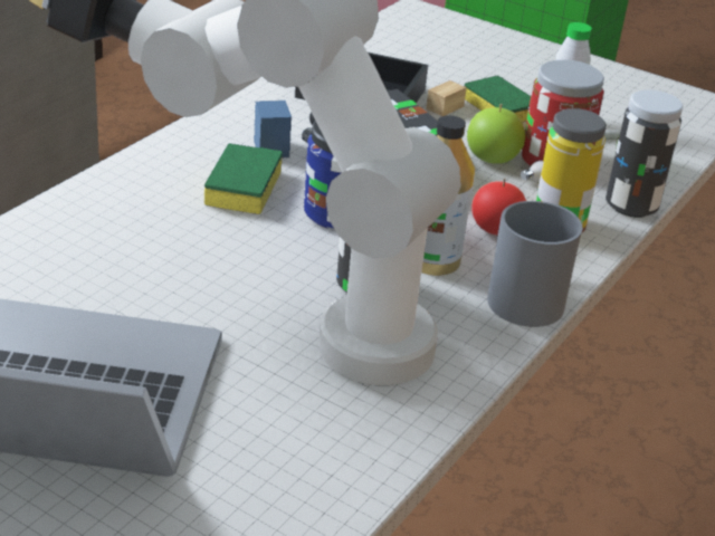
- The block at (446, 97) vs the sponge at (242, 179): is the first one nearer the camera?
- no
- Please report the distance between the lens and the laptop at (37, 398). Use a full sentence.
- In this image, the depth of the laptop at (37, 398) is roughly 0.93 m.
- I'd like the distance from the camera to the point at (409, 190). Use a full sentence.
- In camera coordinates, the point at (409, 190) has a depth of 1.07 m.
